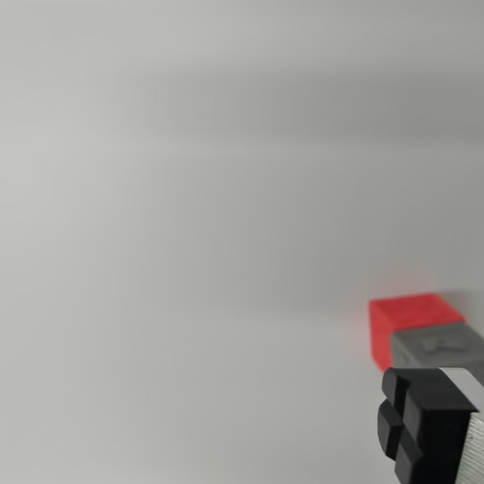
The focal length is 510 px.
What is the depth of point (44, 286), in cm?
43.0
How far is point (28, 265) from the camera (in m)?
0.425
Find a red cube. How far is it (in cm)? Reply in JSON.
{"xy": [404, 325], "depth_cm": 38.1}
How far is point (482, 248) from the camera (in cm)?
41.7
